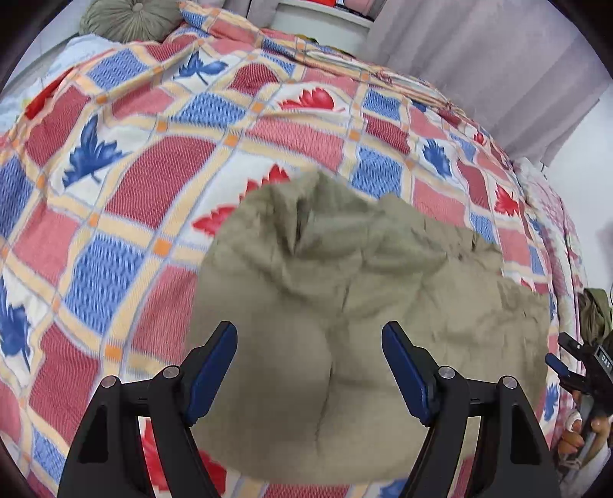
At what distance from the camera does the spot at pixel (297, 256) appear?
=> 21.3 cm
the depth at the spot at pixel (265, 128)?
=> 31.1 cm
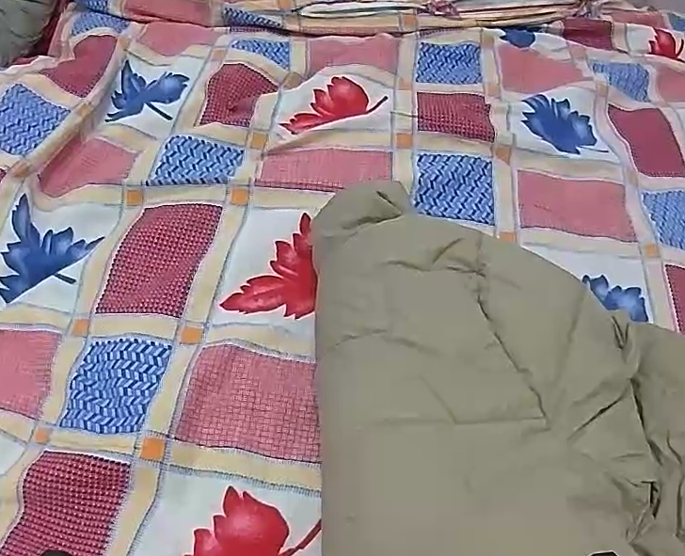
At what distance from the camera does the spot at pixel (631, 391) appear?
=> 39.4 cm
the depth at the spot at pixel (399, 282)?
=> 42.2 cm
